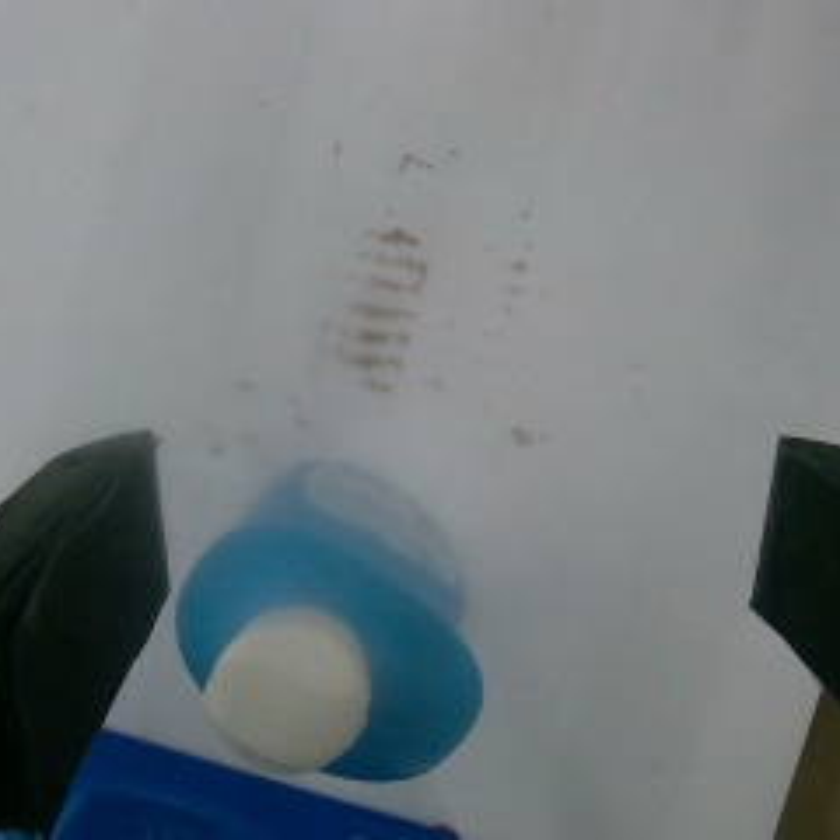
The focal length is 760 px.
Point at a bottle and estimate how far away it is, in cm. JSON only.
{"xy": [330, 663], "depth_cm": 15.6}
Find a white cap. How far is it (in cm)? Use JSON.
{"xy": [288, 680], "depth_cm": 15.1}
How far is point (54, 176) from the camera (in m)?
0.342
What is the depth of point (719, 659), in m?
0.344
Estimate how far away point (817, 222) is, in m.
0.332
